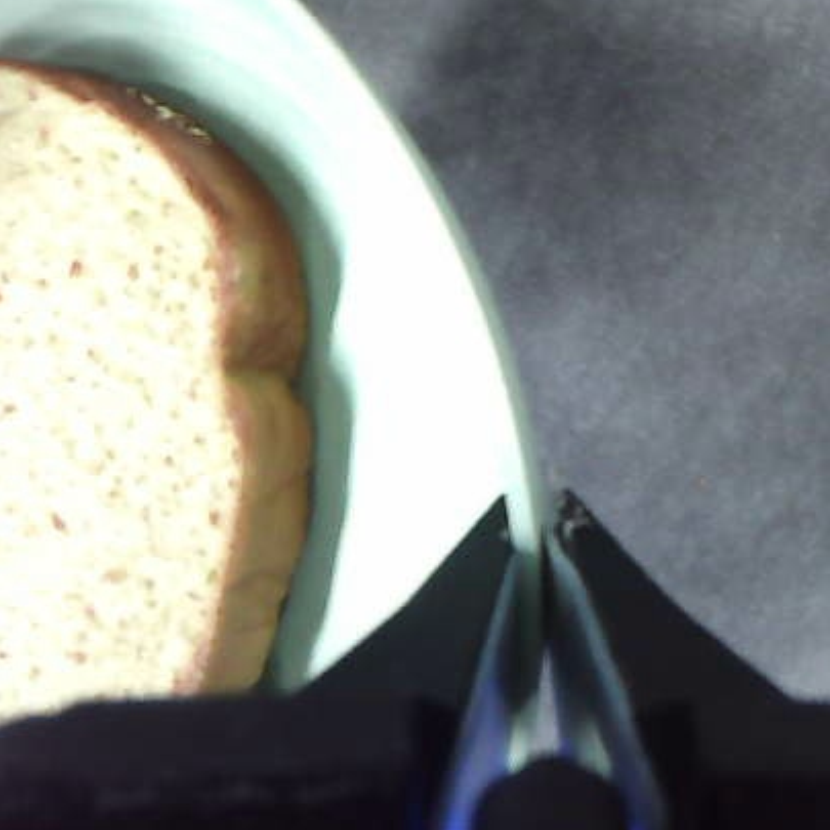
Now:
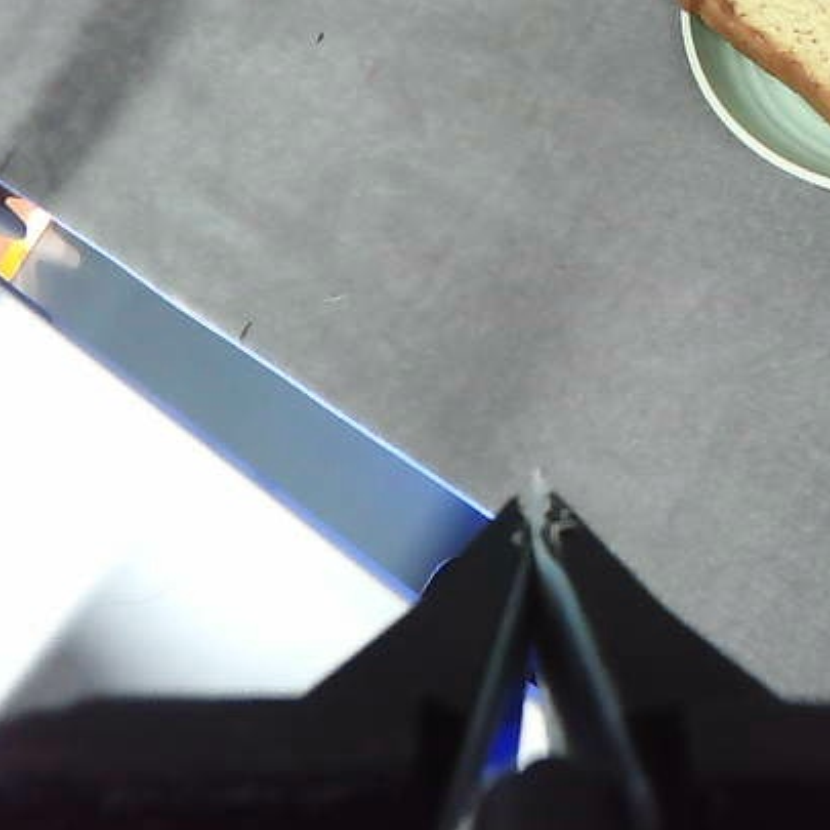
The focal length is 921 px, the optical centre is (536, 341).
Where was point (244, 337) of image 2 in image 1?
hidden
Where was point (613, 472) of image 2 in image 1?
hidden
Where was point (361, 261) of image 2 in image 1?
hidden
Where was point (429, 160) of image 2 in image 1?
hidden
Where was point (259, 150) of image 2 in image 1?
hidden
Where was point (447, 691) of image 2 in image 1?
on the gripper
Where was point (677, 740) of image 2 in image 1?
on the gripper
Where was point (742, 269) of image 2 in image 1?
out of view
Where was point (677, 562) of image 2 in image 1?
out of view
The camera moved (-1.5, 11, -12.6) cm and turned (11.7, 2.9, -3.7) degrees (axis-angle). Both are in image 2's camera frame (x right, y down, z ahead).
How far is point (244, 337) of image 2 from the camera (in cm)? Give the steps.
Match in image 1: hidden, so can't triangulate
Estimated depth ≈ 42.9 cm
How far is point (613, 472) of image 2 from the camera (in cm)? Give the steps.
Match in image 1: hidden, so can't triangulate
Estimated depth ≈ 34.5 cm
